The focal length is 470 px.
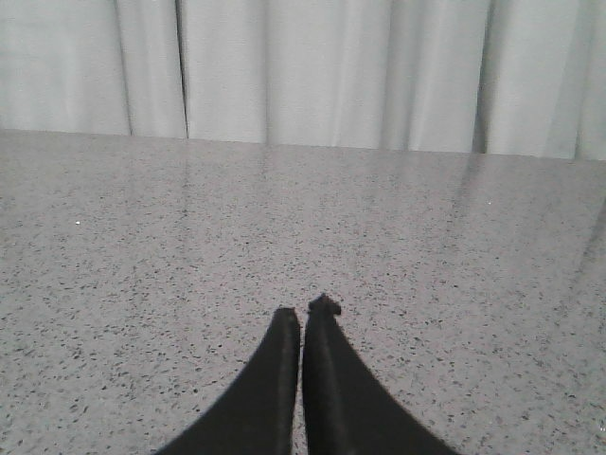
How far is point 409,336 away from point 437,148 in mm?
432

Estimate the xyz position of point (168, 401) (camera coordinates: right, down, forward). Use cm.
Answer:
(-6.1, 8.7, 21.2)

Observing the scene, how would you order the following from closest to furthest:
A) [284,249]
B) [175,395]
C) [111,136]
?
[175,395]
[284,249]
[111,136]

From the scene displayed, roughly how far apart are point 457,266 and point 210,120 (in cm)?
37.7

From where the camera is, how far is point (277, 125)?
63.4cm

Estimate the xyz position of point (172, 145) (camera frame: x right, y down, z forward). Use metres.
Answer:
(-0.163, -0.079, 0.583)

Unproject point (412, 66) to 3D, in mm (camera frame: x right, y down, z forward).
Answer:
(142, -185, 612)

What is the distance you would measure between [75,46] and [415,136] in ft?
1.425

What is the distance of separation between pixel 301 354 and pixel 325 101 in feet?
1.754

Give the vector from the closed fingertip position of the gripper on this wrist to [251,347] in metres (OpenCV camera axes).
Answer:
(-0.027, 0.041, 0.132)

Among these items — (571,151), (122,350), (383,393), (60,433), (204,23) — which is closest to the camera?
(383,393)

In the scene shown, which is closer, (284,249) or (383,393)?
(383,393)

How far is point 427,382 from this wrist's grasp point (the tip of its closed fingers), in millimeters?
144

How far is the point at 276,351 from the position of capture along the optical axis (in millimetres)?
90

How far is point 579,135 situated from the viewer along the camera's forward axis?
2.245 ft

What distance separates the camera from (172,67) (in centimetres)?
56.3

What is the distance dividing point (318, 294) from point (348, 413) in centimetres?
23.1

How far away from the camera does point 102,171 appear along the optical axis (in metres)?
0.482

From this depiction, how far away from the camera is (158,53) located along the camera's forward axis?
1.809 feet

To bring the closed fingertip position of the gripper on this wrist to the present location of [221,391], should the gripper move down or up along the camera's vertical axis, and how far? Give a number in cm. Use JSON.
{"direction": "down", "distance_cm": 5.2}

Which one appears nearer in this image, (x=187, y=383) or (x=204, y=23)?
(x=187, y=383)

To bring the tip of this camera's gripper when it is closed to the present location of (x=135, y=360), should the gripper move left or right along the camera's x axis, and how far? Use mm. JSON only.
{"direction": "left", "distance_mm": 83}

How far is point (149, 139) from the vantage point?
597 mm

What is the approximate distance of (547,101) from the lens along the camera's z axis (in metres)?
0.630

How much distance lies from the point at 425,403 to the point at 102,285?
7.90 inches

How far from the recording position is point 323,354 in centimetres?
8.9

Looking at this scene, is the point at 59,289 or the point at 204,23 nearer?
the point at 59,289
